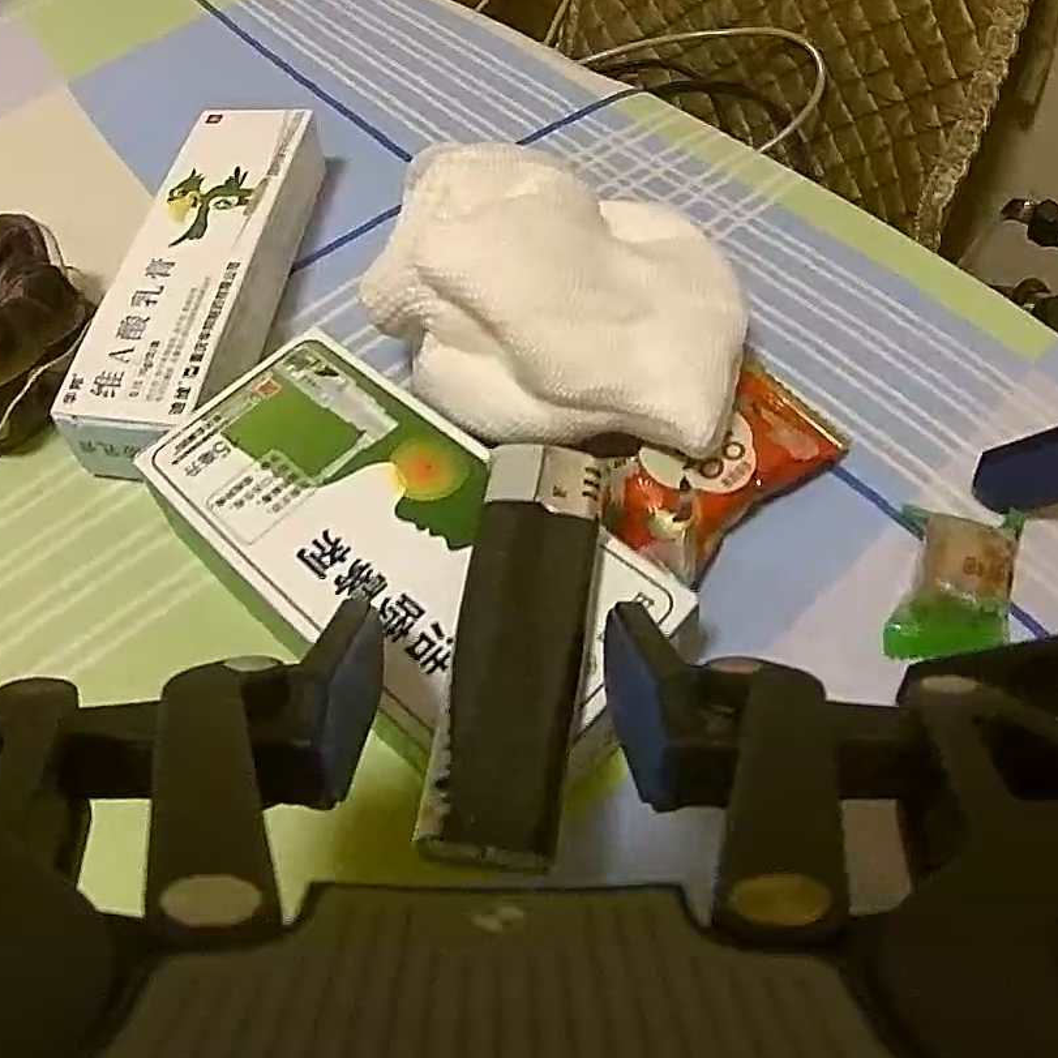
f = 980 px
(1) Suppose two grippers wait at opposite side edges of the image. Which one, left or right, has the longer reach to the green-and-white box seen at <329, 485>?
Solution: Right.
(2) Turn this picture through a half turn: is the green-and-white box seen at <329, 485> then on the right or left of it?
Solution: Right.
